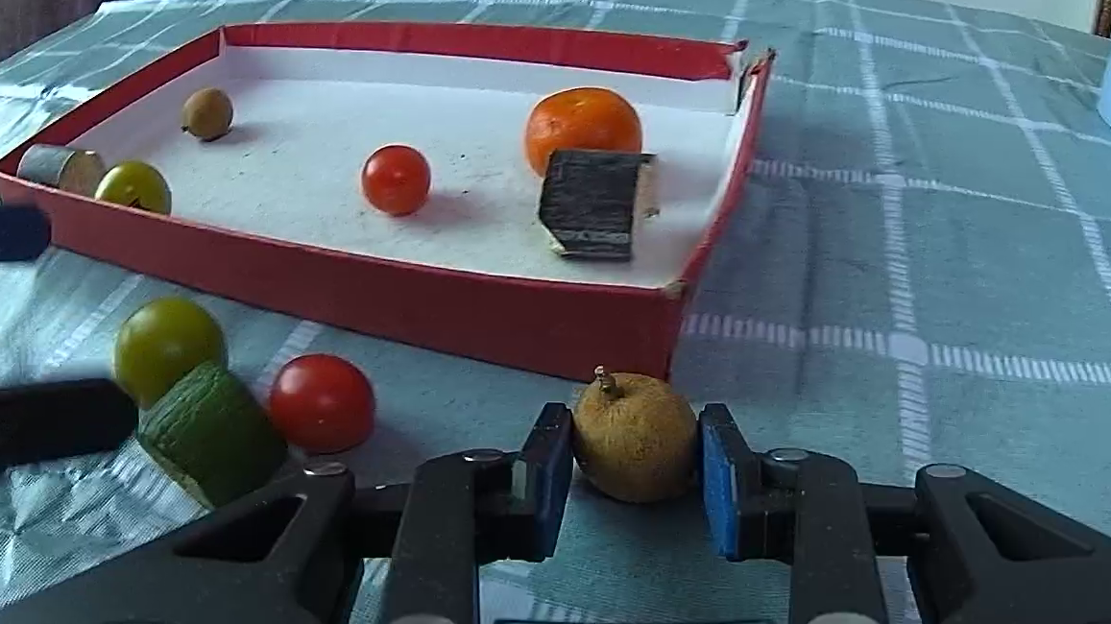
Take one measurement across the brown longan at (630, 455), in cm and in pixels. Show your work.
Real size ≈ 2.6 cm
Edge pixels: (621, 501), (647, 376)
Size in pixels = √((647 - 621)² + (501 - 376)²) = 128 px
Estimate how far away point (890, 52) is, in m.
0.436
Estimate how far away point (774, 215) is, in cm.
26.6
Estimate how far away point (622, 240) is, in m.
0.223
